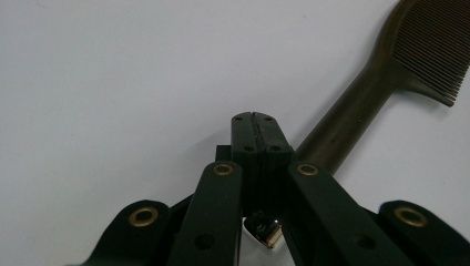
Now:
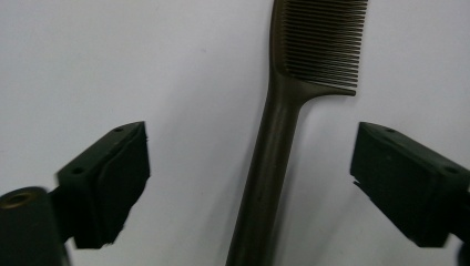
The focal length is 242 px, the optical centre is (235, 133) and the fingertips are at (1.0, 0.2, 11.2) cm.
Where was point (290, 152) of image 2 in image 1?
[368, 128]
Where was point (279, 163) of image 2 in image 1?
[358, 130]
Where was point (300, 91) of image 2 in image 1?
[400, 76]
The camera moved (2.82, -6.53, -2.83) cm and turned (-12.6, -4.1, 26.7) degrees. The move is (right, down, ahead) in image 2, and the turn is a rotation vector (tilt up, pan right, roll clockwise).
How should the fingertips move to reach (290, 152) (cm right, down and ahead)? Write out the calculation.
In image 1: (368, 128)
Lens distortion: small
Corrected for the turn = (368, 128) rotated by (12.6, 4.1, -26.7) degrees = (368, 3)
Disparity in y = 3 - 152 = -149 px
Pixels from centre = 3 - 133 = -130 px
Depth = (focal length * move down - pixels from centre * move ahead) / disparity = (242 * (-6.53) - (-130) * (-2.83)) / (-149) = (-1580.26 - 367.9) / (-149) = -1948.16 / (-149) = 13.1 cm
Right of the camera = (x - centre x) * depth / focal length = (290 - 235) * 13.1 / 242 = 3.0 cm
Down from the camera = (y - centre y) * depth / focal length = (152 - 133) * 13.1 / 242 = 1.0 cm
From the fingertips = (right, down, depth) - fingertips = (3.0, 1.0, 13.1) - (1.0, 0.2, 11.2) = (2.0, 0.8, 1.9) cm
Would the fingertips close on that exact spot? no
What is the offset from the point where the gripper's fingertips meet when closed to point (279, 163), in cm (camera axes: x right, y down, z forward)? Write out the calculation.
In image 1: (358, 130)
Lens distortion: small
Corrected for the turn = (358, 130) rotated by (12.6, 4.1, -26.7) degrees = (359, 11)
Disparity in y = 11 - 163 = -152 px
Pixels from centre = 11 - 133 = -122 px
Depth = (focal length * move down - pixels from centre * move ahead) / disparity = (242 * (-6.53) - (-122) * (-2.83)) / (-152) = (-1580.26 - 345.26) / (-152) = -1925.52 / (-152) = 12.7 cm
Right of the camera = (x - centre x) * depth / focal length = (279 - 235) * 12.7 / 242 = 2.3 cm
Down from the camera = (y - centre y) * depth / focal length = (163 - 133) * 12.7 / 242 = 1.6 cm
From the fingertips = (right, down, depth) - fingertips = (2.3, 1.6, 12.7) - (1.0, 0.2, 11.2) = (1.3, 1.4, 1.5) cm
Would the fingertips close on that exact spot? maybe
